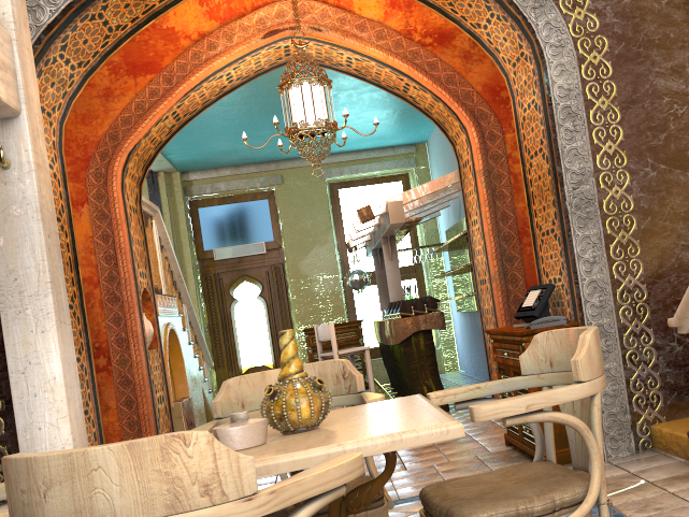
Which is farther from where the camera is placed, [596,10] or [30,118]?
[596,10]

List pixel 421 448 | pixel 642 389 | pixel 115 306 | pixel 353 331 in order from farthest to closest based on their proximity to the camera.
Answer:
pixel 353 331
pixel 115 306
pixel 421 448
pixel 642 389

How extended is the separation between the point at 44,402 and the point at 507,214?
20.8 ft

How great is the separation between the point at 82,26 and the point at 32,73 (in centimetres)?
246

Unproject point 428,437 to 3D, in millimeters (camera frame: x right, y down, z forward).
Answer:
(250, 510, 2601)

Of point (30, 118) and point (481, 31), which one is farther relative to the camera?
point (481, 31)

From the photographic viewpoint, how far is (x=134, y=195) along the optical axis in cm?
1055

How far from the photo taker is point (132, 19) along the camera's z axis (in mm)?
7519

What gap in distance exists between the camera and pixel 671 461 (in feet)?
19.5

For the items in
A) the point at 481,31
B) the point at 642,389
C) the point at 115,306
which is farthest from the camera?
the point at 115,306

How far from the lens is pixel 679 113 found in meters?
6.72

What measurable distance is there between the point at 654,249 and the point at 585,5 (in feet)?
6.34

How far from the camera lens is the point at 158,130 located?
10326 millimetres

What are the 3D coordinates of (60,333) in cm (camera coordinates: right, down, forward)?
(-122, 34, 445)

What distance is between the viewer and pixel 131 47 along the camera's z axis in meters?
9.87

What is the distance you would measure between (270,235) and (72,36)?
10872 millimetres

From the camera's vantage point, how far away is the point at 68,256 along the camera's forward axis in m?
7.38

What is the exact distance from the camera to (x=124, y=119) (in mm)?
9825

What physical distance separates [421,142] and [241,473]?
16.0 m

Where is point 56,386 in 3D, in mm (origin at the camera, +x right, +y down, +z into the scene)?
(-1218, 566, 4389)

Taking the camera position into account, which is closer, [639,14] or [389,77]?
[639,14]

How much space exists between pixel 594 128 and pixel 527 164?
968mm

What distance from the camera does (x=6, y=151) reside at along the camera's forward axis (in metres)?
4.45
